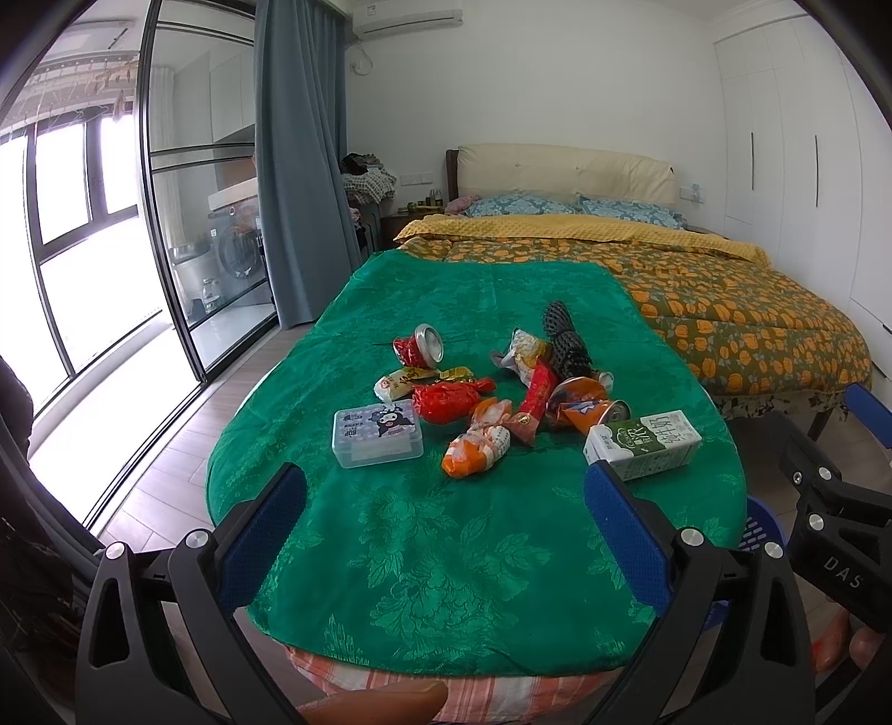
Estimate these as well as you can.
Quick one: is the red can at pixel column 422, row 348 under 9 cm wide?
Yes.

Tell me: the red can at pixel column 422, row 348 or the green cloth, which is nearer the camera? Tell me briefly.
The green cloth is closer.

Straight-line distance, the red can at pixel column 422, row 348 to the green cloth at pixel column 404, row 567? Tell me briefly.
Somewhere around 26.4 cm.

